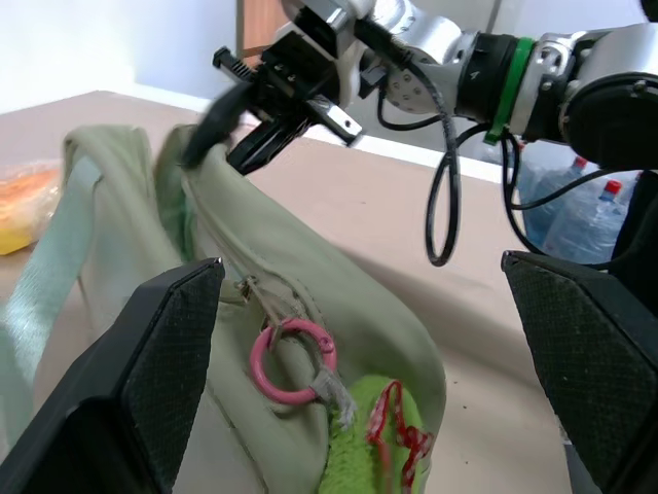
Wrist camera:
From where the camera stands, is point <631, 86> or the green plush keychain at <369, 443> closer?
The green plush keychain at <369, 443>
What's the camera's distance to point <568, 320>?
7.7 cm
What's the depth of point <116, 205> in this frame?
17.9 cm
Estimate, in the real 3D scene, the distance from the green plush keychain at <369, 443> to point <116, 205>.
14.4 cm
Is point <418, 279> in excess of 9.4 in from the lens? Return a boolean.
True
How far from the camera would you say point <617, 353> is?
6.4 cm
